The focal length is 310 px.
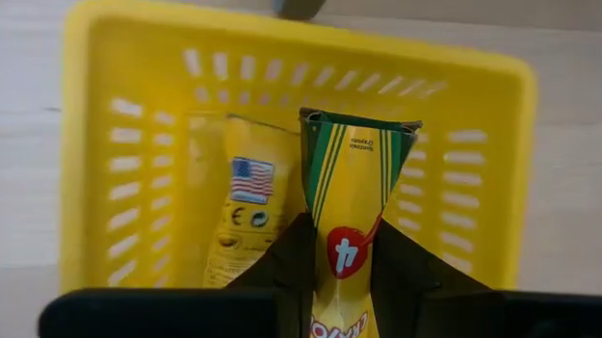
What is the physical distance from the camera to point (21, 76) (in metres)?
0.115

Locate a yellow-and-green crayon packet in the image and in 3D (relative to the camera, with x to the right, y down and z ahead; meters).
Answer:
(347,219), at (0.012, 0.013, 0.078)

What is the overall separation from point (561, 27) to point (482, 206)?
0.157 meters

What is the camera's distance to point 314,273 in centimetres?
8.9

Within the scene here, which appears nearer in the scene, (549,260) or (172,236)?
(172,236)

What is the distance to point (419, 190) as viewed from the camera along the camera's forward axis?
0.142 metres

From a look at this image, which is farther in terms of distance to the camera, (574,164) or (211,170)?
(574,164)

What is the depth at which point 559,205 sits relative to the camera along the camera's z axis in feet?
0.667

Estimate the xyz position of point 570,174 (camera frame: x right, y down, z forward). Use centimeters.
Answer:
(18.1, 0.4, 20.4)

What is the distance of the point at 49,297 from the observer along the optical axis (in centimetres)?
12.3

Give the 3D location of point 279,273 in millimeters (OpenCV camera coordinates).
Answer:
(-4, 22, 65)

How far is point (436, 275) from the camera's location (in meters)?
0.064

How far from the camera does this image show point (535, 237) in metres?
0.199

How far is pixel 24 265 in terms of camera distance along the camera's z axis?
12.0cm

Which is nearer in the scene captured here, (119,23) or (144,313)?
(144,313)

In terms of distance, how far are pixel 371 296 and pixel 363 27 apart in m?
0.124

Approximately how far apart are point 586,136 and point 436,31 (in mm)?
137

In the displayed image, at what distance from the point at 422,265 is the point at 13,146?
0.145 meters
